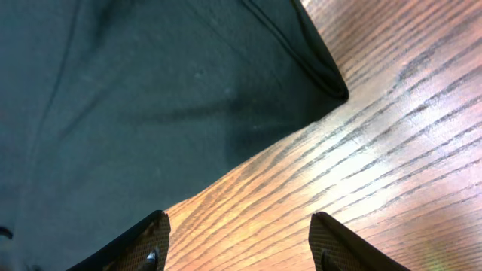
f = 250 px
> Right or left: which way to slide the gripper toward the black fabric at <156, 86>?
Left
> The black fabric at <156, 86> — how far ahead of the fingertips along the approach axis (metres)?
Around 0.066 metres
